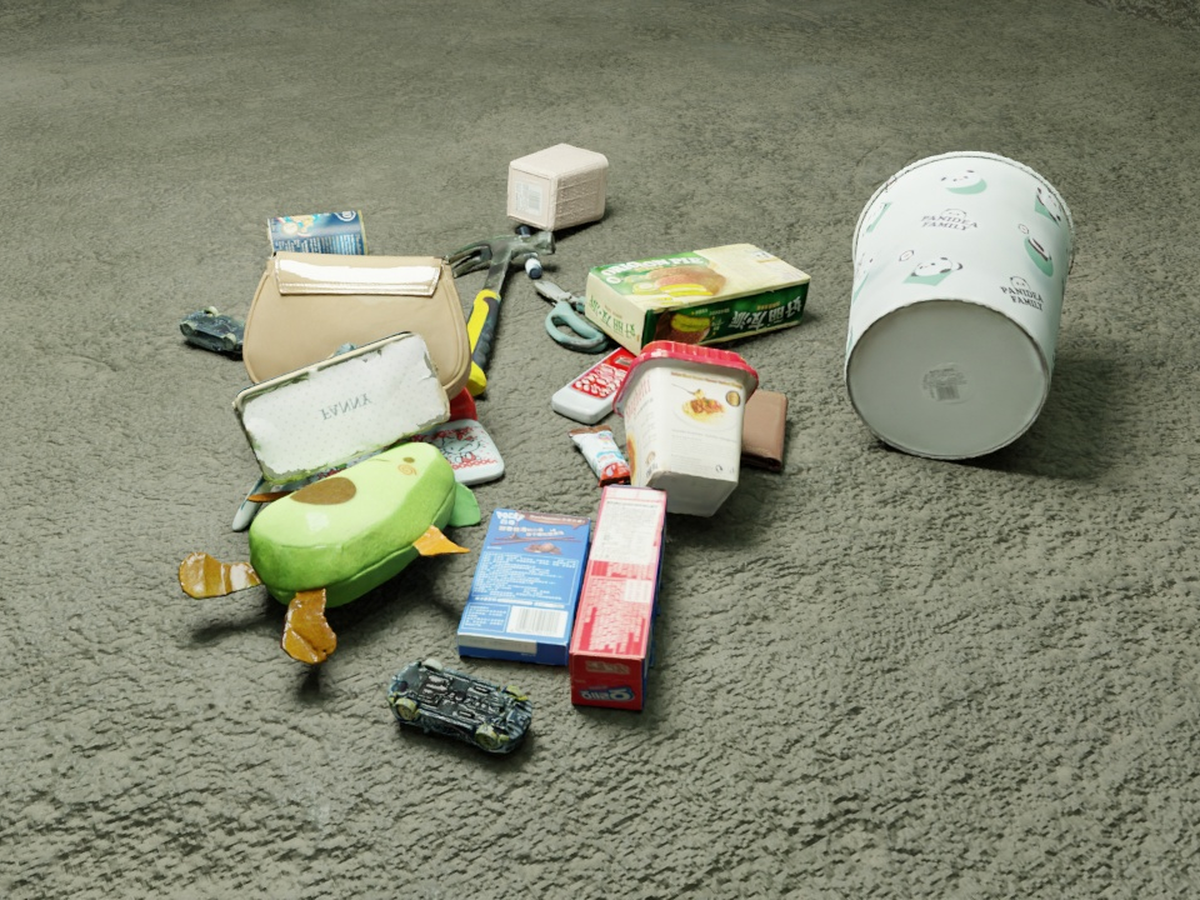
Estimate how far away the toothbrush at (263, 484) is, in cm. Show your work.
Opposite edges: (357, 345), (240, 532)
Physical size parallel to the image plane ≈ 19.1 cm
Size in the image = √((357 - 240)² + (532 - 345)²) = 221 px
Focal length ≈ 1150 px
Distance from the camera = focal length × physical size / size in the image = 1150 × 19.1 / 221 = 99.4 cm
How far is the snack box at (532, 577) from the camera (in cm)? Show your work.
Opposite edges: (538, 513), (510, 660)
Physical size parallel to the image plane ≈ 12.1 cm
Size in the image = √((538 - 510)² + (660 - 513)²) = 150 px
Distance from the camera = focal length × physical size / size in the image = 1150 × 12.1 / 150 = 92.8 cm
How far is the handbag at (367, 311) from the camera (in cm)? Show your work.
Opposite edges: (246, 318), (468, 334)
Physical size parallel to the image plane ≈ 20.6 cm
Size in the image = √((468 - 246)² + (334 - 318)²) = 223 px
Distance from the camera = focal length × physical size / size in the image = 1150 × 20.6 / 223 = 106.2 cm
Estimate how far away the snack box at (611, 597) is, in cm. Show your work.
Opposite edges: (628, 486), (602, 706)
Physical size parallel to the image plane ≈ 17.4 cm
Size in the image = √((628 - 602)² + (706 - 486)²) = 222 px
Distance from the camera = focal length × physical size / size in the image = 1150 × 17.4 / 222 = 90.1 cm
